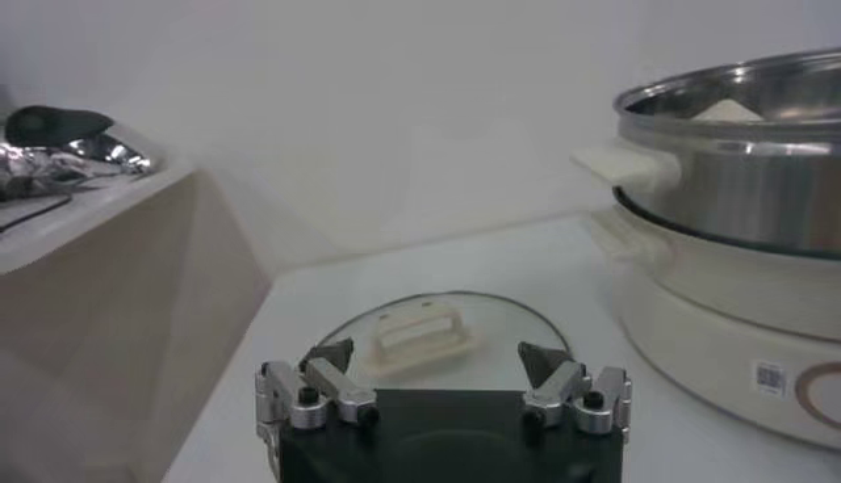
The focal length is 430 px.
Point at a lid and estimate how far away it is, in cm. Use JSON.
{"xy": [436, 341], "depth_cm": 41.3}
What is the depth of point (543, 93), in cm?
60.7
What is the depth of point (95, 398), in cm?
81.2
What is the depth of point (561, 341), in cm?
43.2
